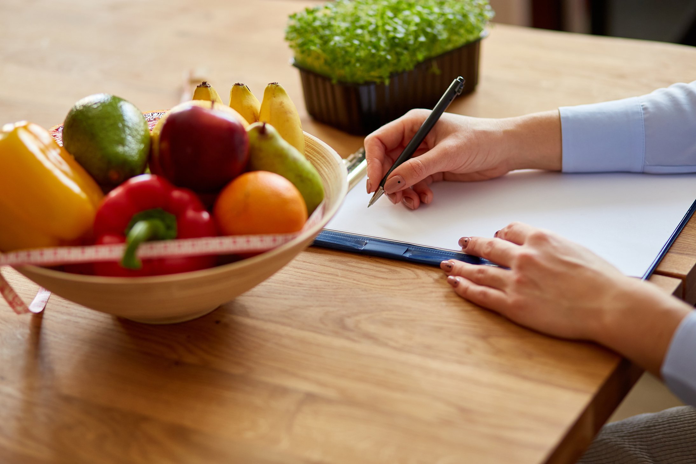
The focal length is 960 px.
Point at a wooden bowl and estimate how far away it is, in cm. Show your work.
Location: (195, 284)
Edges: (64, 297), (345, 194)
Apparent span = √((345 - 64)² + (297 - 194)²) = 299 px
Actual span ≈ 20.2 cm
Distance = focal length × actual span / apparent span = 960 × 20.2 / 299 = 64.9 cm
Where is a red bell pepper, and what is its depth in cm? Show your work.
Location: (151, 222)
Edges: (94, 227), (214, 224)
Apparent span = √((214 - 94)² + (227 - 224)²) = 120 px
Actual span ≈ 8.0 cm
Distance = focal length × actual span / apparent span = 960 × 8.0 / 120 = 64.0 cm
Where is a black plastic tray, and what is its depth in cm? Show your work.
Location: (389, 97)
Edges: (309, 112), (477, 67)
Apparent span = √((477 - 309)² + (112 - 67)²) = 174 px
Actual span ≈ 18.1 cm
Distance = focal length × actual span / apparent span = 960 × 18.1 / 174 = 99.9 cm
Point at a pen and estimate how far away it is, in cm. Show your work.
Location: (422, 131)
Edges: (367, 207), (462, 77)
Apparent span = √((462 - 367)² + (207 - 77)²) = 161 px
Actual span ≈ 13.9 cm
Distance = focal length × actual span / apparent span = 960 × 13.9 / 161 = 82.9 cm
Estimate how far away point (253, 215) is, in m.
0.650
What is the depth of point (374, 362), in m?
0.669
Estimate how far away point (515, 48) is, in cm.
117.3
